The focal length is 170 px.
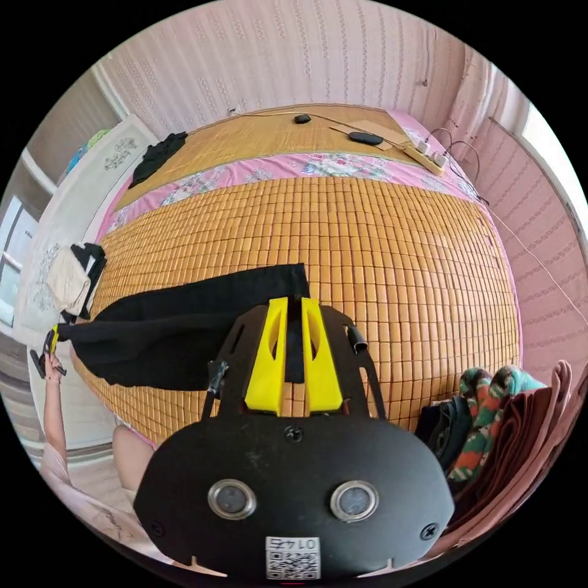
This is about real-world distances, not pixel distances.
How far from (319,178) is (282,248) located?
0.25 m

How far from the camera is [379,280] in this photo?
0.30 m

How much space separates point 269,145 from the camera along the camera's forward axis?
1.626ft

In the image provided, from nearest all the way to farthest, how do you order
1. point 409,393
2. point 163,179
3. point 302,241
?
point 409,393 < point 302,241 < point 163,179

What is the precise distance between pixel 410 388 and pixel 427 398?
0.04m

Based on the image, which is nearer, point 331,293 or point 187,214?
point 331,293

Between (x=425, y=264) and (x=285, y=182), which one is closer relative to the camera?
(x=425, y=264)

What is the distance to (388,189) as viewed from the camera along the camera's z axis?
366 mm

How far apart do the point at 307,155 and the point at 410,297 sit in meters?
0.52

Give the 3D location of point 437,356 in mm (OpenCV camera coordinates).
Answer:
(262, 103, 246)

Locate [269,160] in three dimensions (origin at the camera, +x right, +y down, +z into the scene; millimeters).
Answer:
(-86, -461, 458)

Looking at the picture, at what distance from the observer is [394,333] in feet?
0.89

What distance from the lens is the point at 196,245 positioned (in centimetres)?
38.6

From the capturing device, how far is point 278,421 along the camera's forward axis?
0.157 feet

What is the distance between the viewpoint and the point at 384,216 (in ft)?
1.12

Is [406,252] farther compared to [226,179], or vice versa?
[226,179]

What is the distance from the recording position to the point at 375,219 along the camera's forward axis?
0.34m

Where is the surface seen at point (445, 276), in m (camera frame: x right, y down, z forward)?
(0.322, -0.051, 0.284)

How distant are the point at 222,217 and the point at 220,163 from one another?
1.116 ft

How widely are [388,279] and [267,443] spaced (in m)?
0.33

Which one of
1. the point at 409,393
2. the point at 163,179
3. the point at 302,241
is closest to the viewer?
the point at 409,393

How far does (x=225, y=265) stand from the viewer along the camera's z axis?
35.5 cm

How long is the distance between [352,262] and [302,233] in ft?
0.40
